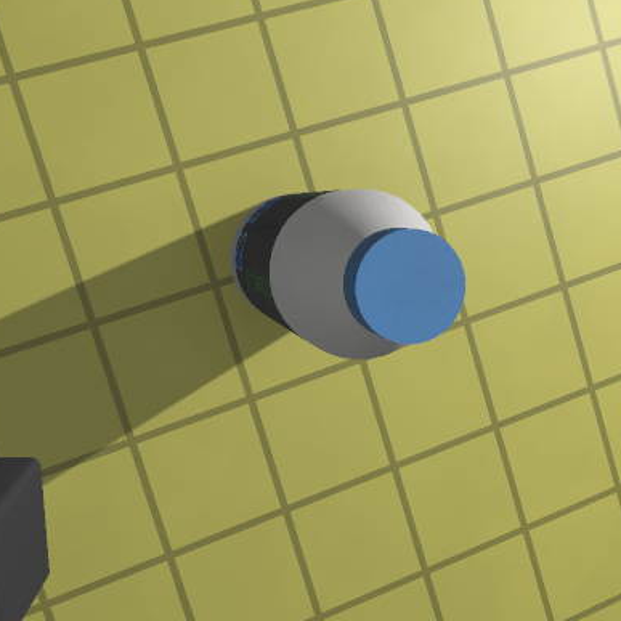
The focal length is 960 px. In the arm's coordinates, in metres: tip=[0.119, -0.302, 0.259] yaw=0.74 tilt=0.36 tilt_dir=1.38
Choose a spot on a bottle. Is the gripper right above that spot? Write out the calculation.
Bottle: pixel (349, 271)
Spot straight below the gripper: (212, 306)
Error right in the picture ≈ 0.019 m
Error up in the picture ≈ 0.024 m
Picture right, in the arm's axes = (cos(yaw), sin(yaw)) = (cos(0.74), sin(0.74)) = (0.738, 0.674)
Picture up, in the arm's axes = (-sin(yaw), cos(yaw)) = (-0.674, 0.738)
Move = error right × picture right + error up × picture up = 0.019 × (0.738, 0.674) + 0.024 × (-0.674, 0.738) = (-0.002, 0.031) m
Goal = tip + move = (0.119, -0.302) + (-0.002, 0.031) = (0.117, -0.271) m
Distance to move = √((-0.002)² + 0.031²) = 0.031 m
Lined up (within 0.02 m)? 0.031 ≥ 0.02, so no
